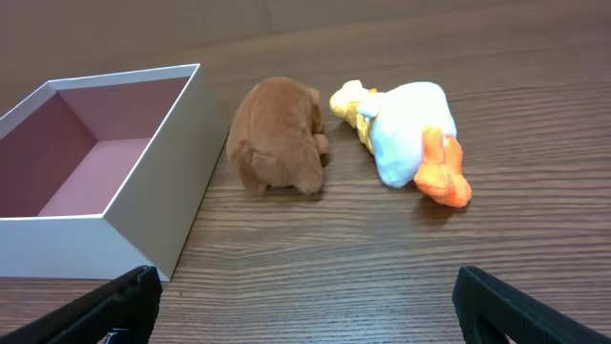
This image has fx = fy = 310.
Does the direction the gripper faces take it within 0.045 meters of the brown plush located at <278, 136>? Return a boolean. true
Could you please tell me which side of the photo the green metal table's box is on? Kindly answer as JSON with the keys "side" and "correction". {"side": "left", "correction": "The table is not green metal; it has a brown wood-grain surface."}
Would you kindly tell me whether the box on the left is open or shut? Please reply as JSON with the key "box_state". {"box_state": "open"}
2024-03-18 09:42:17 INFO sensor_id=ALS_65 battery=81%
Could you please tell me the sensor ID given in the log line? ALS_65
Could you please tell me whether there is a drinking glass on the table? No, there isn't.
